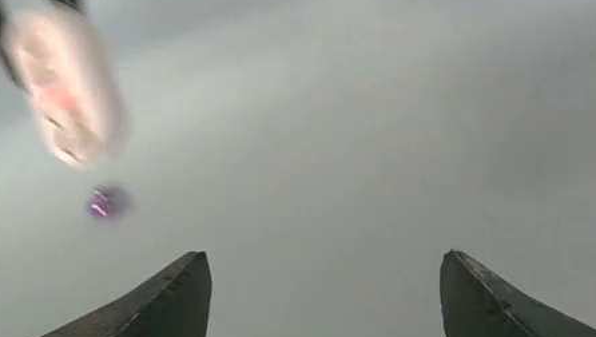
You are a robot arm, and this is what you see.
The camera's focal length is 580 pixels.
Query: For my depth test, please say which of the point at <128, 8> and the point at <205, 230> is the farther object.
Result: point at <128, 8>
Query: distance from the point at <350, 260> to the point at <360, 194>? Measure in cm.
Result: 5.9
Query: What depth does the camera see the point at <324, 143> at? Measure in cm.
Result: 51.8
Query: Please report the distance between the lens and the point at <350, 260>. Measure in cm.
Result: 46.7
Query: Please determine how far apart the point at <233, 0> and the point at <324, 143> are. Measure in cm.
Result: 19.4
